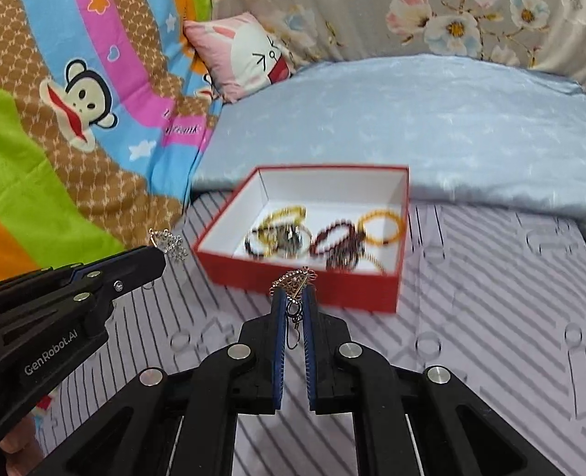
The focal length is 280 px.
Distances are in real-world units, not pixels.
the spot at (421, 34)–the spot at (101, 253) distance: 117 centimetres
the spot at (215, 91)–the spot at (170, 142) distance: 41 centimetres
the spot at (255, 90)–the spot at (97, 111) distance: 58 centimetres
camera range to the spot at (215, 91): 87 centimetres
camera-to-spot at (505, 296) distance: 24 centimetres
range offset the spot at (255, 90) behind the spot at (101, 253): 50 centimetres
